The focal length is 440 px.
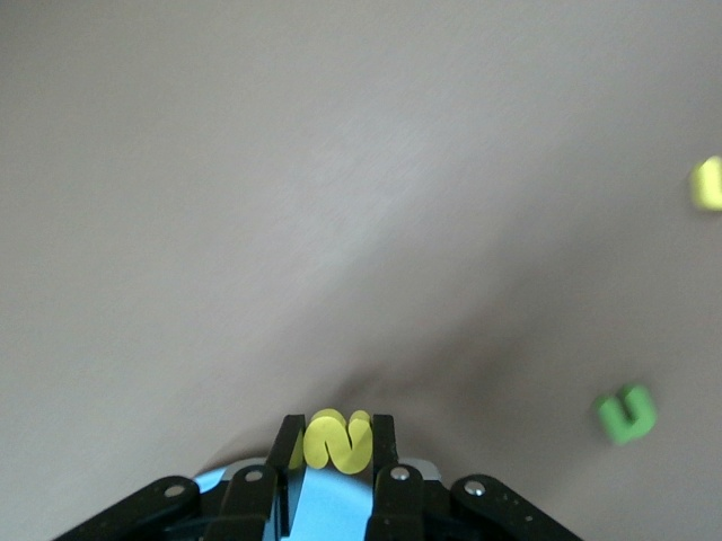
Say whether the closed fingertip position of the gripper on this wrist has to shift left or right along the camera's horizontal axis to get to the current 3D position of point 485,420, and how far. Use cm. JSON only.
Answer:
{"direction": "right", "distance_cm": 7.5}

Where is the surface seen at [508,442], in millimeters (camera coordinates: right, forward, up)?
(77, 234, -90)

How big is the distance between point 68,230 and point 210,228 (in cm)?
8.3

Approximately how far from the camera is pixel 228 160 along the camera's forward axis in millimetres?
235

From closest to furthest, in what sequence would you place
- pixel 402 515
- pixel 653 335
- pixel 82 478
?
pixel 402 515 < pixel 653 335 < pixel 82 478

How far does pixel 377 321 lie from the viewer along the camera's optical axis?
23.4 centimetres

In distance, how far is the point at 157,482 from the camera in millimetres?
110

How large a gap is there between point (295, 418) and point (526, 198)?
157mm

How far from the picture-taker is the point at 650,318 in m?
0.23

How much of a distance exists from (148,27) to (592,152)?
0.799ft

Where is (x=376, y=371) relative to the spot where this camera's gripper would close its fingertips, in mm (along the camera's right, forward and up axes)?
(17, 72, 10)

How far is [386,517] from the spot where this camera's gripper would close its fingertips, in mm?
74

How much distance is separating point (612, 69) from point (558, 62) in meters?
0.03

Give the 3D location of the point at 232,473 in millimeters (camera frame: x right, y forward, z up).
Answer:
(-37, 121, -55)

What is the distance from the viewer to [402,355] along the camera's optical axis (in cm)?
23.5

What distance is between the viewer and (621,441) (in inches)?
8.98

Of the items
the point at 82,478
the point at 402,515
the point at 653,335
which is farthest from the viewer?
the point at 82,478

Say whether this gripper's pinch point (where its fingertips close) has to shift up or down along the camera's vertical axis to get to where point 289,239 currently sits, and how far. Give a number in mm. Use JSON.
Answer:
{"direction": "up", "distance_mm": 82}

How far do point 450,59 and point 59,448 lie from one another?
1.011 feet

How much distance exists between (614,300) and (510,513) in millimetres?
164

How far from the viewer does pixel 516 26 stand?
220mm

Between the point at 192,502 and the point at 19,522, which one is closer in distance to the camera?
the point at 192,502

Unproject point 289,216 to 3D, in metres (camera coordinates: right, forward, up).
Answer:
(-0.040, 0.234, 0.031)

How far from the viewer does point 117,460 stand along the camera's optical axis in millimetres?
250

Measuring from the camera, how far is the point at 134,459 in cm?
24.9

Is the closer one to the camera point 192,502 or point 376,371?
point 192,502

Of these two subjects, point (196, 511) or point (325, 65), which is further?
point (325, 65)
